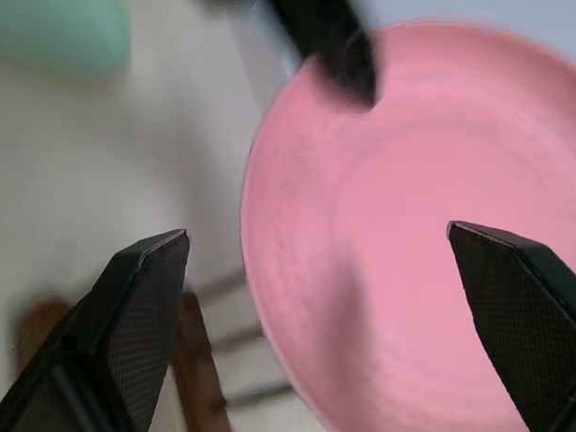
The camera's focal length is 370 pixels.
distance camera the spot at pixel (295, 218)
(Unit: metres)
approximately 0.158 m
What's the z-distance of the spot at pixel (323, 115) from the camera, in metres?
approximately 0.176 m
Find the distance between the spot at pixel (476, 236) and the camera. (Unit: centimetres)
approximately 9.0 cm
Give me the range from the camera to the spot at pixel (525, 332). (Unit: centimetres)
approximately 7.2 cm
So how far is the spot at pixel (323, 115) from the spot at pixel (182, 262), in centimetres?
approximately 10.8 cm
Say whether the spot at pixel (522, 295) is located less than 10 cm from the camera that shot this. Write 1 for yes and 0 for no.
1
